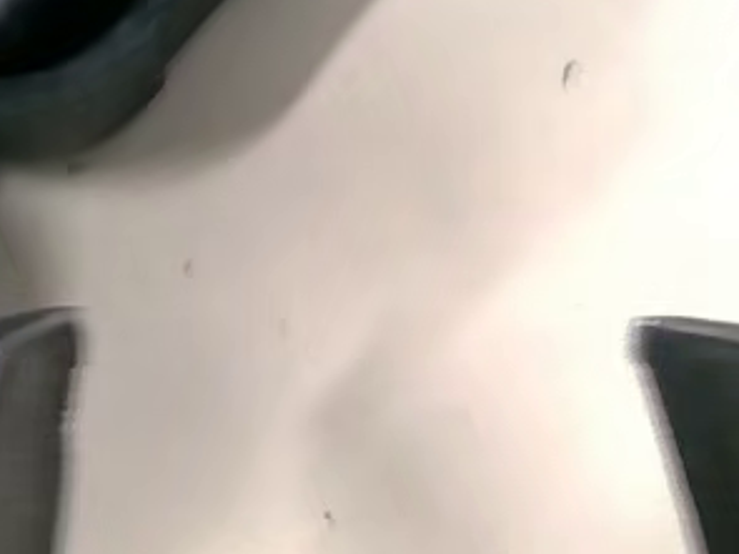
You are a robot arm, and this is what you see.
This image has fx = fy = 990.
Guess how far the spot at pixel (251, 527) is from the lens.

Around 14.4 centimeters.

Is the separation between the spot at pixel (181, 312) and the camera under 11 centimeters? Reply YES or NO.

NO.

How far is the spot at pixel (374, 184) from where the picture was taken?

Around 16.0 centimeters.

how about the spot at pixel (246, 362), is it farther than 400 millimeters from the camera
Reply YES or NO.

NO.

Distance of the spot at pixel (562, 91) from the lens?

Around 16.6 centimeters.

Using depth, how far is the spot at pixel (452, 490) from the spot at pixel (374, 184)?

Around 5.0 centimeters.

